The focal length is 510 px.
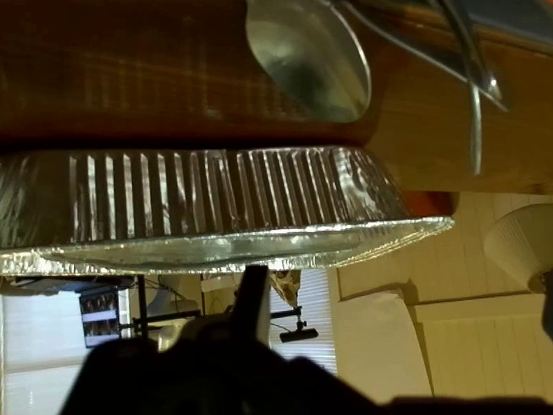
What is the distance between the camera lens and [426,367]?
215.1cm

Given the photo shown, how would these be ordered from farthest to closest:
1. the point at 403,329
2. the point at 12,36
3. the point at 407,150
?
the point at 403,329 → the point at 407,150 → the point at 12,36

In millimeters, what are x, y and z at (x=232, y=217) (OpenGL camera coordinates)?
(-23, -5, -279)

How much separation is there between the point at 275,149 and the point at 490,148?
19.7cm

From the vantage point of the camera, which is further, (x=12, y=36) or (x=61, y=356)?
(x=61, y=356)

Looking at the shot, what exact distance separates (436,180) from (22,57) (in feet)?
1.229

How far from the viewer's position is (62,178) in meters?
0.286

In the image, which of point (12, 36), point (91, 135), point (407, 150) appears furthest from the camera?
point (407, 150)

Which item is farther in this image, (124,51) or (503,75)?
(503,75)

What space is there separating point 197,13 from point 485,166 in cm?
34.1

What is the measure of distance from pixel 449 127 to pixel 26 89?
0.831 ft

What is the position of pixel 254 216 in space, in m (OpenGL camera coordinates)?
(-0.012, -0.005, -0.280)

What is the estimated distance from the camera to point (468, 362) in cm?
193.6

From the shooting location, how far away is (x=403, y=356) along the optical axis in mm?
2283

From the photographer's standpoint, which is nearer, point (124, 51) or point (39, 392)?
point (124, 51)

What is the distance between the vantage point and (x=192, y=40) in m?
0.219

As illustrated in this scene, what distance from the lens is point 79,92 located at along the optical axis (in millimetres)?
253

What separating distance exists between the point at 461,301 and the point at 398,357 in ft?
1.704

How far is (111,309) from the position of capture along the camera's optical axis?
7.574 ft

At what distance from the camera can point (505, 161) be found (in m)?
0.451

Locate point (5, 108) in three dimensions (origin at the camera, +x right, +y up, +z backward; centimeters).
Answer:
(-13.1, 4.8, -26.1)

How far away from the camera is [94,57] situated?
0.224m

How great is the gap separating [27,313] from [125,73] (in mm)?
4332
